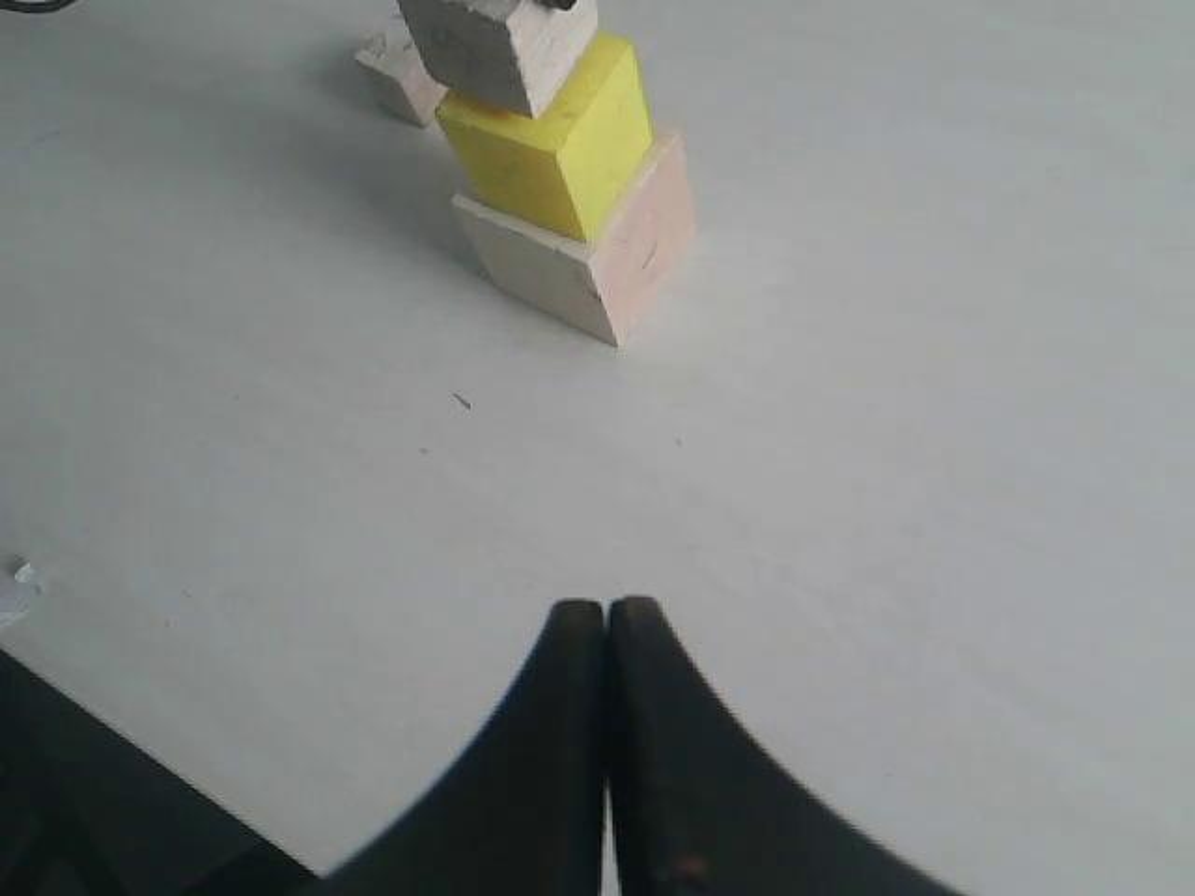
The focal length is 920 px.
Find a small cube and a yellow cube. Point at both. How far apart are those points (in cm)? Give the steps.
Small cube: at (590, 284), depth ~ 41.7 cm
Yellow cube: at (553, 168), depth ~ 36.1 cm
Offset across the image ~ 4.0 cm
Depth offset = 41.7 - 36.1 = 5.6 cm
Distance = sqrt(offset across the image**2 + depth offset**2) = sqrt(4.0**2 + 5.6**2) = 6.9 cm
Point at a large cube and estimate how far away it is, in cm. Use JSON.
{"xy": [508, 55], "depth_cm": 31.8}
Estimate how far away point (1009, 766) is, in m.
0.36
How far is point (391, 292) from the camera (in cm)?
51.3
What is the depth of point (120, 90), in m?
0.63
